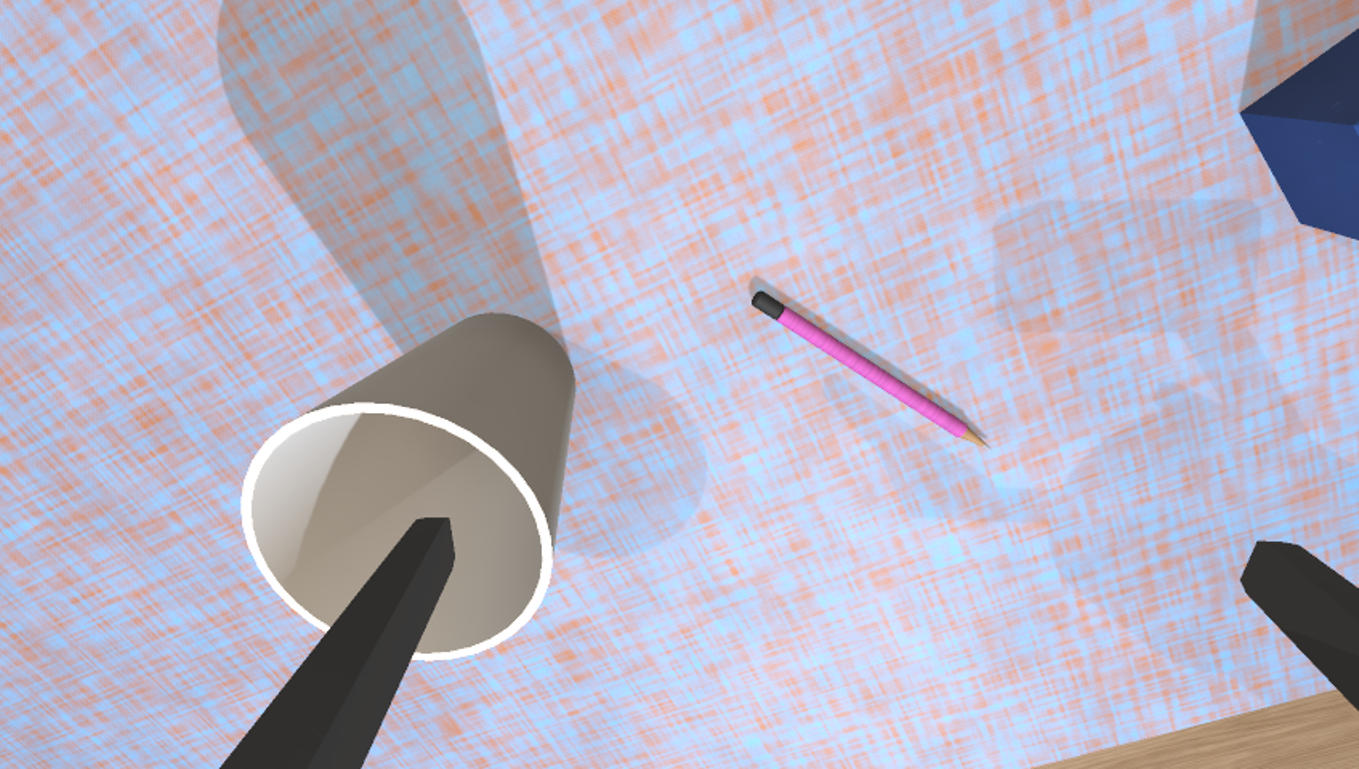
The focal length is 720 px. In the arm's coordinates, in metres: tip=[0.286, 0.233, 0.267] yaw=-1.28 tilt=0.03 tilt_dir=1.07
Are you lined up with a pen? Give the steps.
Pen: at (864, 367)
Spot straight below the gripper: (762, 231)
Error right in the picture ≈ 0.044 m
Error up in the picture ≈ -0.054 m
Picture right, in the arm's axes = (cos(yaw), sin(yaw)) = (cos(-1.28), sin(-1.28)) = (0.287, -0.958)
Picture up, in the arm's axes = (-sin(yaw), cos(yaw)) = (0.958, 0.287)
Move = error right * picture right + error up * picture up = 0.044 * (0.287, -0.958) + (-0.054) * (0.958, 0.287) = (-0.039, -0.058) m
New position = tip + move = (0.286, 0.233) + (-0.039, -0.058) = (0.247, 0.175) m
Distance to move = sqrt((-0.039)^2 + (-0.058)^2) = 0.070 m
Lined up (within 0.02 m)? 0.070 >= 0.02, so no
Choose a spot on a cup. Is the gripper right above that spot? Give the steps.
Cup: at (411, 470)
Spot straight below the gripper: (762, 231)
Error right in the picture ≈ -0.136 m
Error up in the picture ≈ -0.088 m
Picture right, in the arm's axes = (cos(yaw), sin(yaw)) = (cos(-1.28), sin(-1.28)) = (0.287, -0.958)
Picture up, in the arm's axes = (-sin(yaw), cos(yaw)) = (0.958, 0.287)
Move = error right * picture right + error up * picture up = -0.136 * (0.287, -0.958) + (-0.088) * (0.958, 0.287) = (-0.123, 0.105) m
New position = tip + move = (0.286, 0.233) + (-0.123, 0.105) = (0.163, 0.338) m
Distance to move = sqrt((-0.123)^2 + 0.105^2) = 0.162 m
Lined up (within 0.02 m)? 0.162 >= 0.02, so no
